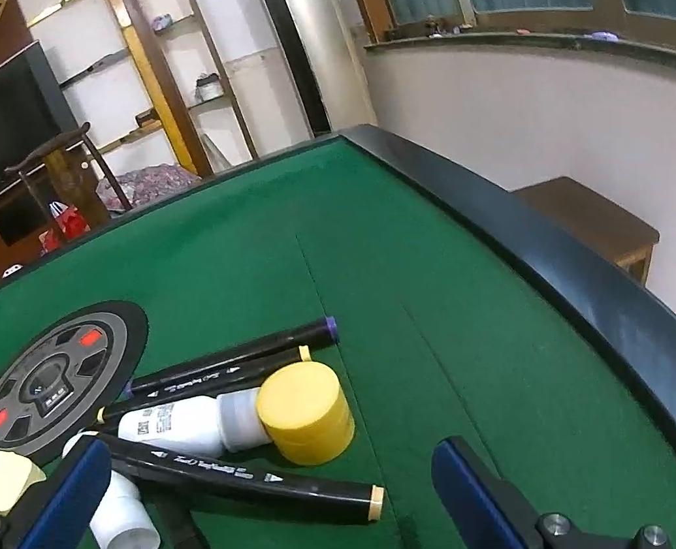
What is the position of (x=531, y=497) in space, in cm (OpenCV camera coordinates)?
(8.5, 8.7, 13.4)

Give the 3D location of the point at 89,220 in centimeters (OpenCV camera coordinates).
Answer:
(-99.0, -24.5, 139.6)

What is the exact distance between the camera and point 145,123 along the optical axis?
193.0 cm

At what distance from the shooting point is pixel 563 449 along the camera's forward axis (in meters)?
0.15

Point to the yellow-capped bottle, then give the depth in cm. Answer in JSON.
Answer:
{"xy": [300, 418], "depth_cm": 16.1}

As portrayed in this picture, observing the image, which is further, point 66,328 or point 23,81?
point 23,81

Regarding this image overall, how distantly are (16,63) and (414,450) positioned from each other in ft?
8.03

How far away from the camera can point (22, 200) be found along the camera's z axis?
1.84 m

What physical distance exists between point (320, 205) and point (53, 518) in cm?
40.0

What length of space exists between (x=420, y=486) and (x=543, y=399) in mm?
74

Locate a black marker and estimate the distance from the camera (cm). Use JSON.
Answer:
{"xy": [255, 480], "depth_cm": 14.6}

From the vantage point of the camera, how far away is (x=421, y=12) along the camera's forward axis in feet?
5.02

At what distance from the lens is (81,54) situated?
5.400 ft

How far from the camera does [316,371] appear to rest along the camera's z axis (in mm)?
181

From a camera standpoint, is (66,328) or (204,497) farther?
(66,328)

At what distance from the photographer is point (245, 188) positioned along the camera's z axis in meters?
0.56

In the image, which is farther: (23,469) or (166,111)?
(166,111)

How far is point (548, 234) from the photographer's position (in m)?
0.28

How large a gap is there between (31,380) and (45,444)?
0.11 meters

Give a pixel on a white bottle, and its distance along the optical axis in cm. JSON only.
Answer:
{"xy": [125, 525], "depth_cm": 13.1}
